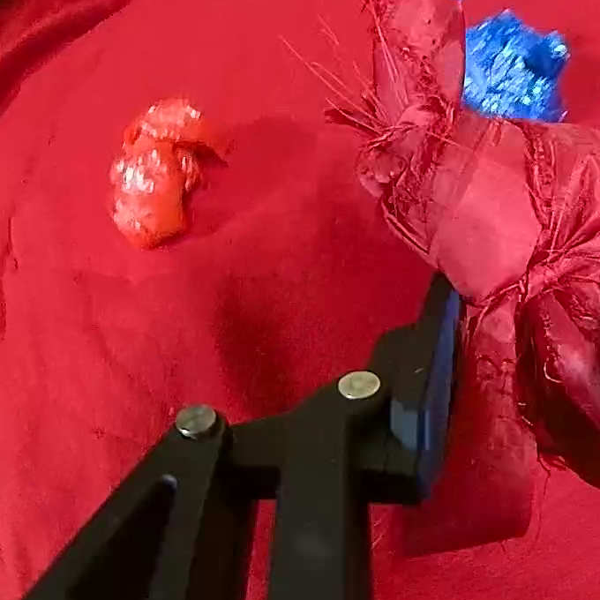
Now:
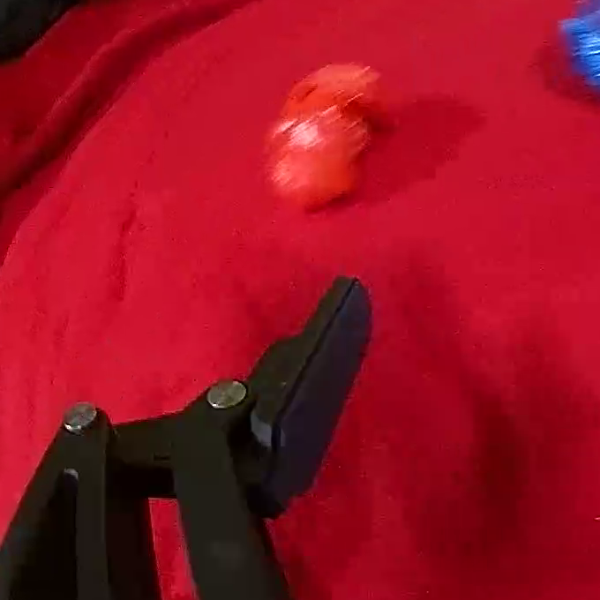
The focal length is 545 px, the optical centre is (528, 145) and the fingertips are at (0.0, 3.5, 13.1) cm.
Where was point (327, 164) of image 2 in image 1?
[156, 206]
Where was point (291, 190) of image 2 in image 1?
[127, 230]
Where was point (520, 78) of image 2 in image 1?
[358, 90]
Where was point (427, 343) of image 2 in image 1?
[246, 381]
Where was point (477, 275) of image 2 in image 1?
[296, 307]
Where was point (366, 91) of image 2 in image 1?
[187, 132]
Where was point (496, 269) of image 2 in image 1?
[310, 305]
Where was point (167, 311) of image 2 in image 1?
[37, 346]
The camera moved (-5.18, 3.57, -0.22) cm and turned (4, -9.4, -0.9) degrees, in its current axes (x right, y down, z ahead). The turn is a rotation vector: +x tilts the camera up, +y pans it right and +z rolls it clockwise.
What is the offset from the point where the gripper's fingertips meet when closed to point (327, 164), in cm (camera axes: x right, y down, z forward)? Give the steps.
Same point in image 1: (156, 206)
Lens distortion: too large to triangulate
Depth by eye ≈ 26.2 cm
Right of the camera ≈ -10.1 cm
Down from the camera ≈ 1.0 cm
Offset = (right, down, depth) - fingertips = (-10.1, 1.0, 26.2) - (0.0, 3.5, 13.1) = (-10.1, -2.5, 13.1) cm
If I closed now, would that point be between the fingertips? no
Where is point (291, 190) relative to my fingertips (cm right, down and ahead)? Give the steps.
Same point in image 1: (127, 230)
Lens distortion: too large to triangulate
Depth by eye ≈ 25.9 cm
Right of the camera ≈ -12.1 cm
Down from the camera ≈ 2.3 cm
Offset = (right, down, depth) - fingertips = (-12.1, 2.3, 25.9) - (0.0, 3.5, 13.1) = (-12.1, -1.2, 12.8) cm
If I closed now, would that point be between the fingertips? no
